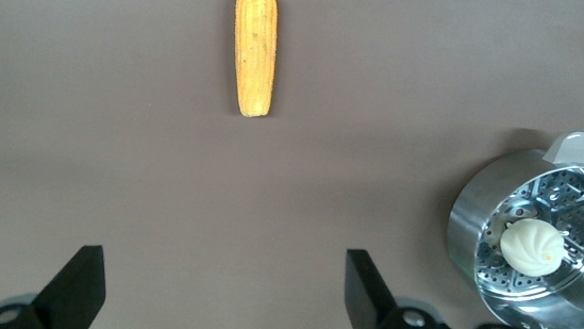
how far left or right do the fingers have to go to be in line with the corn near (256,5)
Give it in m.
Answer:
0.015 m right
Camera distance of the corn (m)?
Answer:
0.491 m
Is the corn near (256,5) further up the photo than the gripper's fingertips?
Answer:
yes
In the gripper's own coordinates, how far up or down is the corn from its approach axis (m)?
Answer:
0.143 m up
